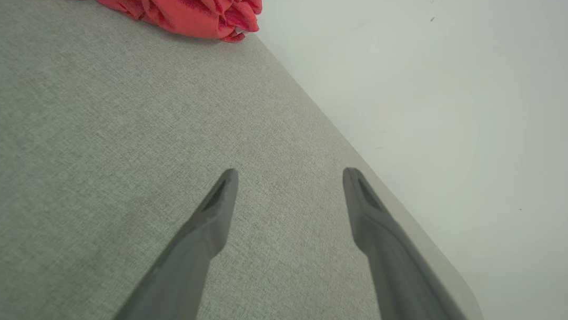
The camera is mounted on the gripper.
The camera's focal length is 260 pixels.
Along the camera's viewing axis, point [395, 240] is 74 mm out.
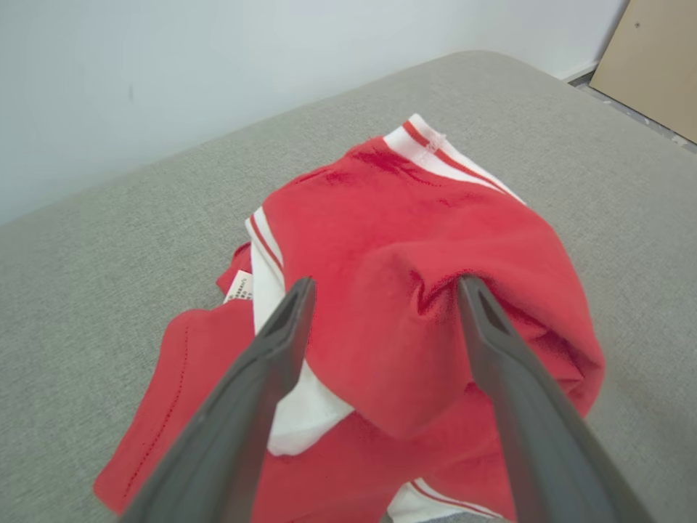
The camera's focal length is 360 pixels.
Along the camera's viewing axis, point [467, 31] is 672 mm out.
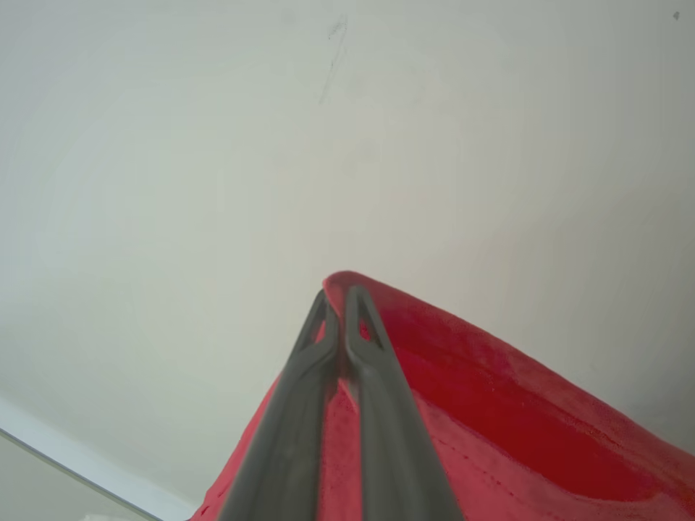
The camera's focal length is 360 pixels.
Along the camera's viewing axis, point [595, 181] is 345 mm out.
